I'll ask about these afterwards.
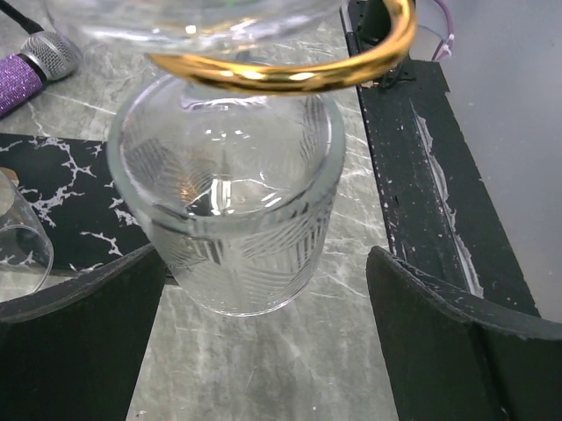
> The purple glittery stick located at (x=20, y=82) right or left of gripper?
left
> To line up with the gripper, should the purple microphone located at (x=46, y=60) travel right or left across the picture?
right
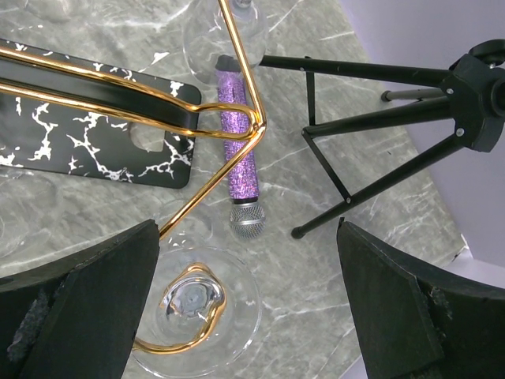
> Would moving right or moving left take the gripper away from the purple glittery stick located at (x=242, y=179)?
right
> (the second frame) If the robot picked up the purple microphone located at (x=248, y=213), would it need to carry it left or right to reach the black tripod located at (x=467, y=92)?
right
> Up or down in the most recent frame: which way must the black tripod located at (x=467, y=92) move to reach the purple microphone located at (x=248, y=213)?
down
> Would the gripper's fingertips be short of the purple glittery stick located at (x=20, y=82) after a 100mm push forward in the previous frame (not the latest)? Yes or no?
yes
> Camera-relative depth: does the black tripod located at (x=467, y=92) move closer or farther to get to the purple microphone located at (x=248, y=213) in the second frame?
farther
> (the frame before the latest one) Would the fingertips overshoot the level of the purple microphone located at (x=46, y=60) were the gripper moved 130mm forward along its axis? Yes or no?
no
